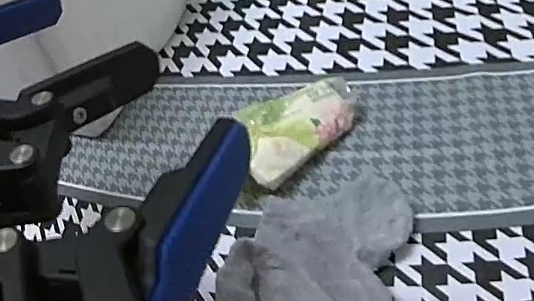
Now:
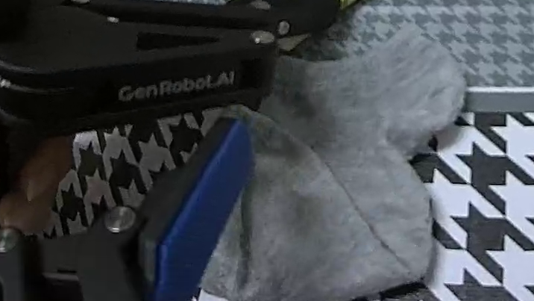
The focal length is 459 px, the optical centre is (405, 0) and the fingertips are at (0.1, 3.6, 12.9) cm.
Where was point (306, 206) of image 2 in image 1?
out of view
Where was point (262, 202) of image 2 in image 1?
out of view
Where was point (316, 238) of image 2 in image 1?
out of view
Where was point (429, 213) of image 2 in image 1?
out of view
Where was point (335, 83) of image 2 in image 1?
[314, 215]
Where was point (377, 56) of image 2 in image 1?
[345, 193]
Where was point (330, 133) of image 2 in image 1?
[313, 253]
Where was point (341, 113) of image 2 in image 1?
[321, 239]
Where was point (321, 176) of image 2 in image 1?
[310, 286]
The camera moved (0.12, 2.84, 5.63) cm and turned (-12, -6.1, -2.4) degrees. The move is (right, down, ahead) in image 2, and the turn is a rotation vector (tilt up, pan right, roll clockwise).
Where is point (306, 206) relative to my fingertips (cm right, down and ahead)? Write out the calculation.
In image 1: out of view, so can't triangulate
Estimated depth ≈ 13.5 cm
Right of the camera ≈ -3.2 cm
Down from the camera ≈ 6.6 cm
From the fingertips = (right, down, depth) − fingertips = (-3.2, 6.6, 13.5) − (0.1, 3.6, 12.9) = (-3.3, 3.0, 0.6) cm
Between the fingers? no
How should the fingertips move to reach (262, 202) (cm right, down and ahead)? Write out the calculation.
In image 1: out of view, so can't triangulate
Estimated depth ≈ 13.5 cm
Right of the camera ≈ -4.7 cm
Down from the camera ≈ 6.6 cm
From the fingertips = (right, down, depth) − fingertips = (-4.7, 6.6, 13.5) − (0.1, 3.6, 12.9) = (-4.8, 3.0, 0.6) cm
Between the fingers? no
